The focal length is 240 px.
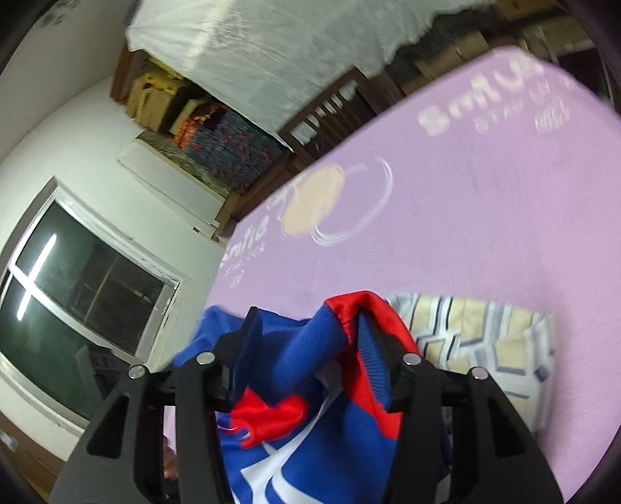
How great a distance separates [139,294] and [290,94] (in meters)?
1.283

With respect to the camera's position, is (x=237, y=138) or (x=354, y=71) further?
(x=237, y=138)

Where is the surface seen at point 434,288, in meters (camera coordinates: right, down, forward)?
(0.103, 0.028, 0.174)

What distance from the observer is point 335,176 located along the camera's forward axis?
410 millimetres

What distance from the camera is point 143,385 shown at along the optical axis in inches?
2.19

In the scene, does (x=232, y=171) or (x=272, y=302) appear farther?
(x=232, y=171)

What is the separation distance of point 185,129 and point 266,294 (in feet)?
4.483

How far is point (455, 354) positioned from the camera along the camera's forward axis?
0.391ft

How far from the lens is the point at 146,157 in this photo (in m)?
1.159

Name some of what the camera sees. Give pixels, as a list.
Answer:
- window (78, 295)

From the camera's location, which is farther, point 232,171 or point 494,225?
point 232,171

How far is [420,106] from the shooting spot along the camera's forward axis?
0.314 metres

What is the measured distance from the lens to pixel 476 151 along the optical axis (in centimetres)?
19.7

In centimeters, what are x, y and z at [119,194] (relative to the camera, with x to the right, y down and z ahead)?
(-109.8, -35.2, 104.2)

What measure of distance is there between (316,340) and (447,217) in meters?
0.176

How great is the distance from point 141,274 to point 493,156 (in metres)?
1.530

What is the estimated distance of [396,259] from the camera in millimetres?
222

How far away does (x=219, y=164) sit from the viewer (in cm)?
137.5
